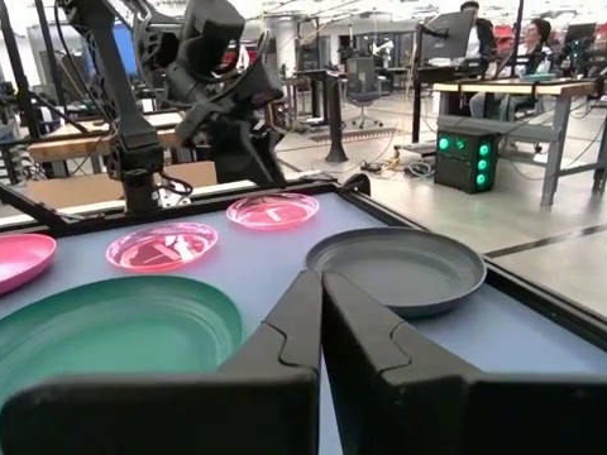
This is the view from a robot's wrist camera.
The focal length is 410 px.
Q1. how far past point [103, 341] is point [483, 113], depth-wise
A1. 3.18 m.

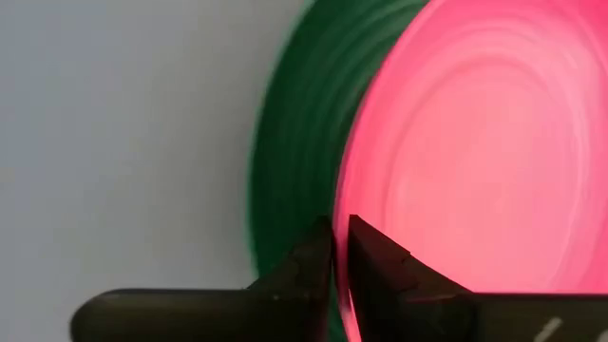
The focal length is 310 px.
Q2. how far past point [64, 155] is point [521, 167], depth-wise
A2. 0.03 m.

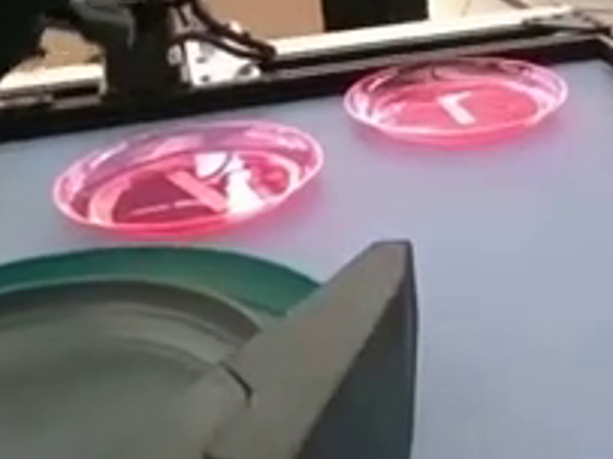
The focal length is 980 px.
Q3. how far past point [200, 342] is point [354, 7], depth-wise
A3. 1.98 m.

